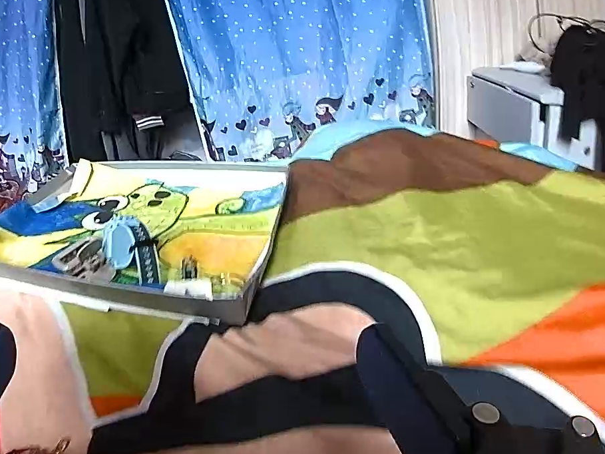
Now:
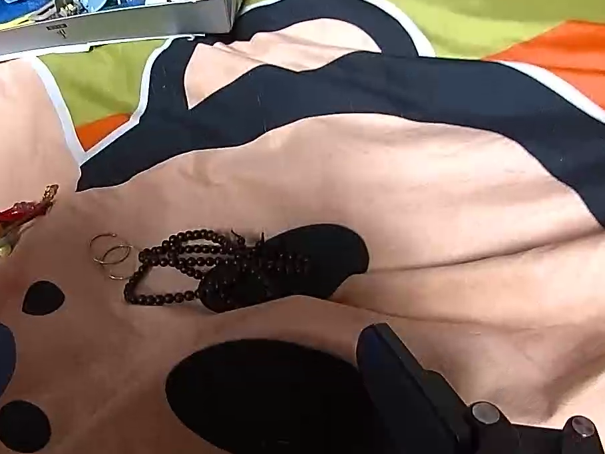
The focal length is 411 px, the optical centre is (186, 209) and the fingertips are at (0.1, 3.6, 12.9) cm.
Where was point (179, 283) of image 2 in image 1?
out of view
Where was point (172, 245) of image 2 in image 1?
out of view
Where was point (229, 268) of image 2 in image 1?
out of view
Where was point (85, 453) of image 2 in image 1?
out of view
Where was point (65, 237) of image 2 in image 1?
out of view
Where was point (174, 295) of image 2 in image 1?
out of view
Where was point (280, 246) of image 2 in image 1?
out of view
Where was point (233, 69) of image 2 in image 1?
[241, 373]
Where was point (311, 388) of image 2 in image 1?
out of view
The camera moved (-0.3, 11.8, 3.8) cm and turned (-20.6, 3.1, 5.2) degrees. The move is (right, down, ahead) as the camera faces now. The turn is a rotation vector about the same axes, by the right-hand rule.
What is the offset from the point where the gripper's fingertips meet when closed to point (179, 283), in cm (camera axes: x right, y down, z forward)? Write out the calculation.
In image 1: out of view, so can't triangulate
Estimated depth ≈ 25.1 cm
Right of the camera = (x − centre x) × depth ÷ focal length = (179 − 186) × 25.1 ÷ 411 = -0.4 cm
Down from the camera = (y − centre y) × depth ÷ focal length = (283 − 209) × 25.1 ÷ 411 = 4.5 cm
From the fingertips = (right, down, depth) − fingertips = (-0.4, 4.5, 25.1) − (0.1, 3.6, 12.9) = (-0.5, 0.9, 12.2) cm
Would the fingertips close on that exact spot? no
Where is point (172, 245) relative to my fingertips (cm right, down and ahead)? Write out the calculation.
In image 1: out of view, so can't triangulate
Estimated depth ≈ 27.4 cm
Right of the camera = (x − centre x) × depth ÷ focal length = (172 − 186) × 27.4 ÷ 411 = -0.9 cm
Down from the camera = (y − centre y) × depth ÷ focal length = (245 − 209) × 27.4 ÷ 411 = 2.4 cm
From the fingertips = (right, down, depth) − fingertips = (-0.9, 2.4, 27.4) − (0.1, 3.6, 12.9) = (-1.0, -1.2, 14.5) cm
Would the fingertips close on that exact spot? no
